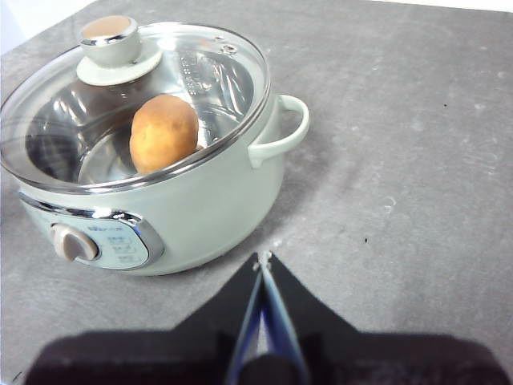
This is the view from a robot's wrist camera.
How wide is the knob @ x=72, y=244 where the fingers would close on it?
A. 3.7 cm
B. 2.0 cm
A
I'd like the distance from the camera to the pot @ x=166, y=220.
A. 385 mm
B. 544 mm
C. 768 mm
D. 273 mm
D
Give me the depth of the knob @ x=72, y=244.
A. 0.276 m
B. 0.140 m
A
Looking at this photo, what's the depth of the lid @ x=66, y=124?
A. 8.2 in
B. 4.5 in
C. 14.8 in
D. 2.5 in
C
